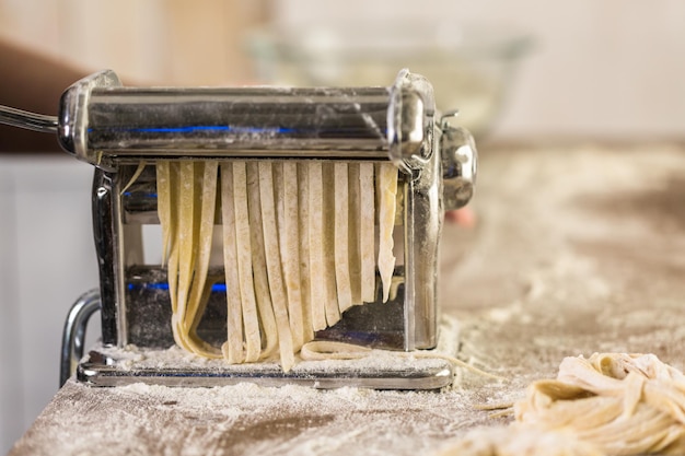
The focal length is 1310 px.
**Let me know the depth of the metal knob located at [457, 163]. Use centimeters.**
69.4

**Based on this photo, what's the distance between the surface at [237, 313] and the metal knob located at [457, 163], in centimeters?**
14.0

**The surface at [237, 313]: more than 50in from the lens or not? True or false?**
False.

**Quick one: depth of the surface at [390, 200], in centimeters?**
65.6

